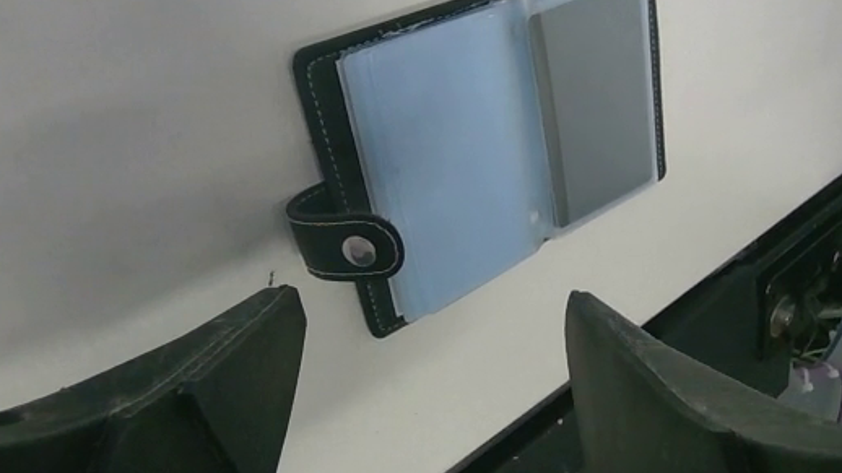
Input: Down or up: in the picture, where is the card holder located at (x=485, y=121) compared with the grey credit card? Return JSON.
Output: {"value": "down"}
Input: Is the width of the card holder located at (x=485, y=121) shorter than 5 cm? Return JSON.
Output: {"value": false}
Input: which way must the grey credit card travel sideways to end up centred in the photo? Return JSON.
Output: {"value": "left"}
